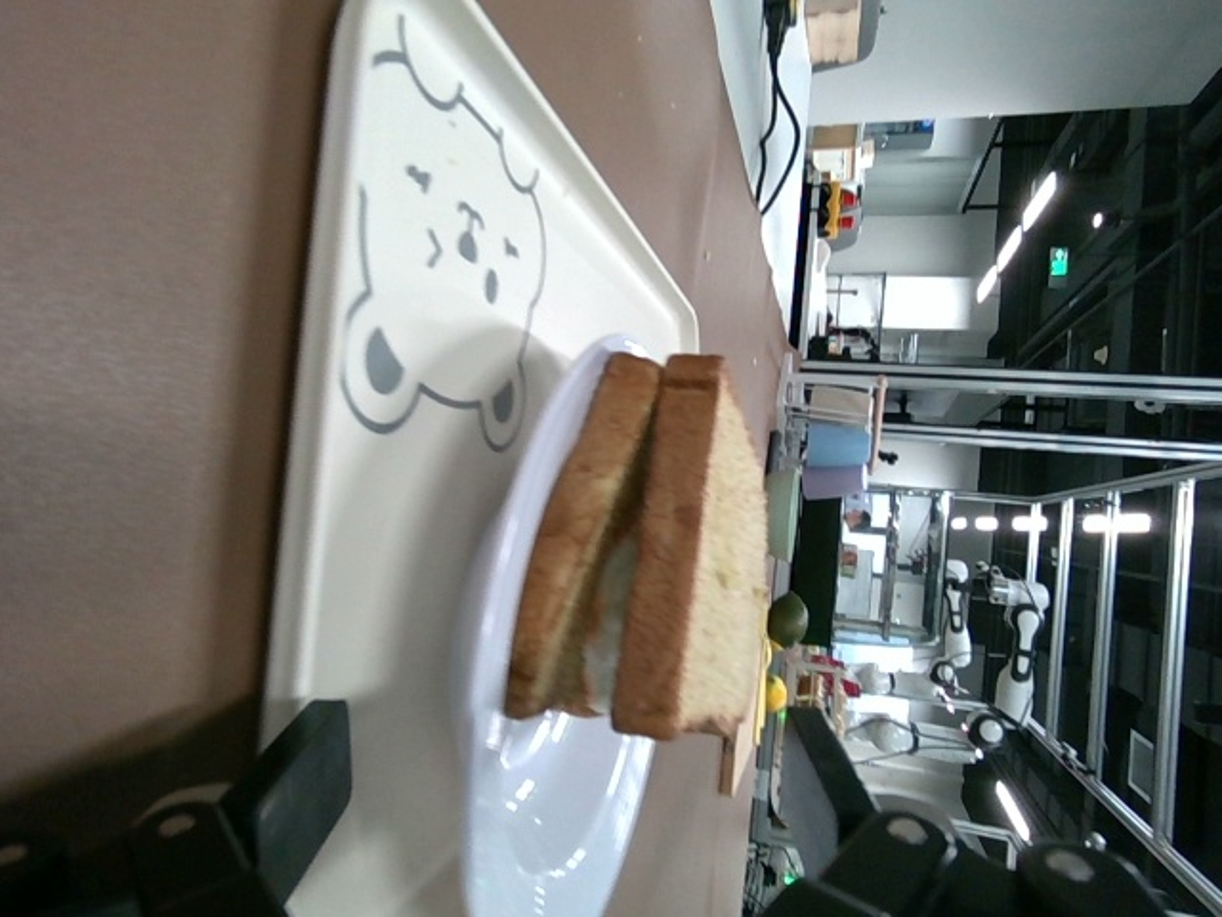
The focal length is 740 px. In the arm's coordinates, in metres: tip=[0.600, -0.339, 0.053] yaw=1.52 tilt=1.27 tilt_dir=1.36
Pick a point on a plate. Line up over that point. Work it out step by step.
Plate: pixel (554, 778)
Spot straight below the gripper: (344, 705)
Gap right in the image ≈ 0.105 m
Gap up in the image ≈ -0.094 m
Image right, in the arm's axes = (cos(yaw), sin(yaw)) = (cos(1.52), sin(1.52)) = (0.051, 0.999)
Image up, in the arm's axes = (-sin(yaw), cos(yaw)) = (-0.999, 0.051)
Move = gap right * image right + gap up * image up = 0.105 * (0.051, 0.999) + (-0.094) * (-0.999, 0.051) = (0.099, 0.100) m
Goal = tip + move = (0.600, -0.339) + (0.099, 0.100) = (0.699, -0.239) m
Distance to move = sqrt(0.099^2 + 0.100^2) = 0.141 m
Lined up to begin with (within 0.02 m)? 0.141 >= 0.02, so no
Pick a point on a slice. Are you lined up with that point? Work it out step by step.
Slice: pixel (592, 511)
Spot straight below the gripper: (344, 705)
Gap right in the image ≈ 0.068 m
Gap up in the image ≈ 0.034 m
Image right, in the arm's axes = (cos(yaw), sin(yaw)) = (cos(1.52), sin(1.52)) = (0.051, 0.999)
Image up, in the arm's axes = (-sin(yaw), cos(yaw)) = (-0.999, 0.051)
Move = gap right * image right + gap up * image up = 0.068 * (0.051, 0.999) + 0.034 * (-0.999, 0.051) = (-0.030, 0.070) m
Goal = tip + move = (0.600, -0.339) + (-0.030, 0.070) = (0.570, -0.269) m
Distance to move = sqrt((-0.030)^2 + 0.070^2) = 0.076 m
Lined up (within 0.02 m)? 0.076 >= 0.02, so no
